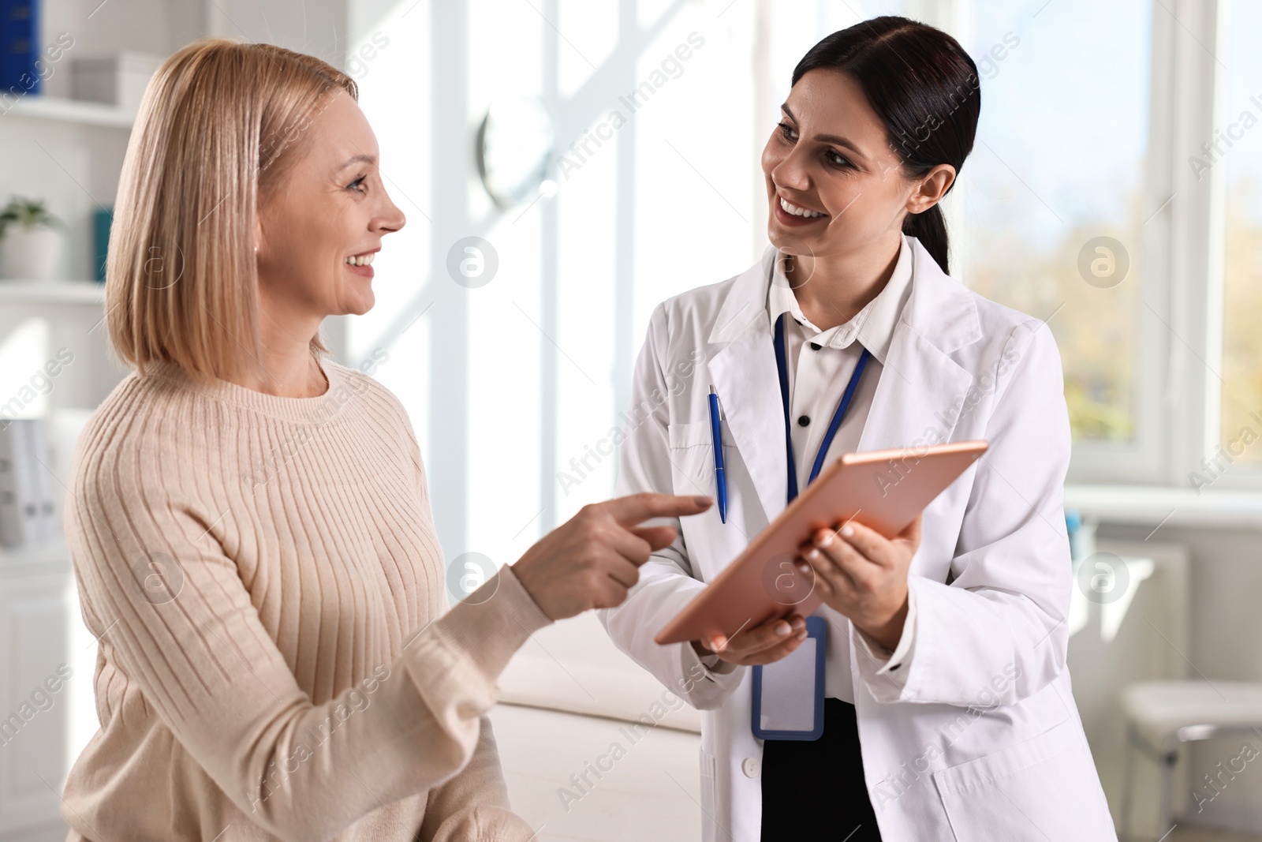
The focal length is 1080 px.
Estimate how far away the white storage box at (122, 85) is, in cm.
296.1
